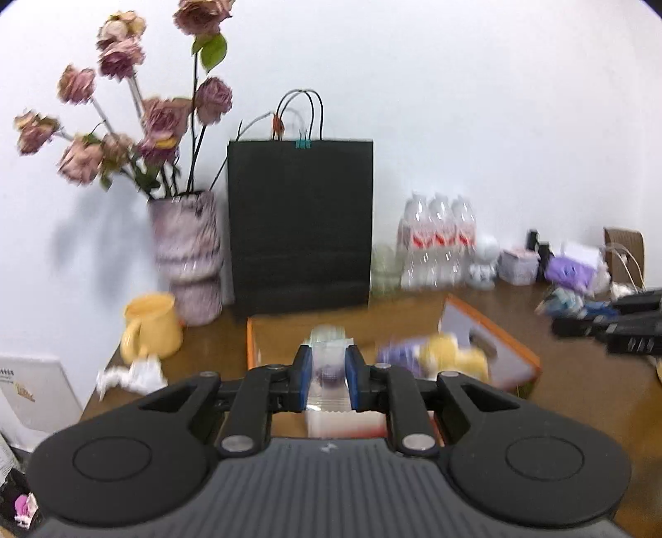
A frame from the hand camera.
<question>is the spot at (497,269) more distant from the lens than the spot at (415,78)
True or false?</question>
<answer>True</answer>
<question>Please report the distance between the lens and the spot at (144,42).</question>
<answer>408 millimeters</answer>
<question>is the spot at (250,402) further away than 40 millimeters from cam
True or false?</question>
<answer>True</answer>
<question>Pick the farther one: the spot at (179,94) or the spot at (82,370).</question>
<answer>The spot at (82,370)</answer>
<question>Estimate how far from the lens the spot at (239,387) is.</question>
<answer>91 millimeters</answer>
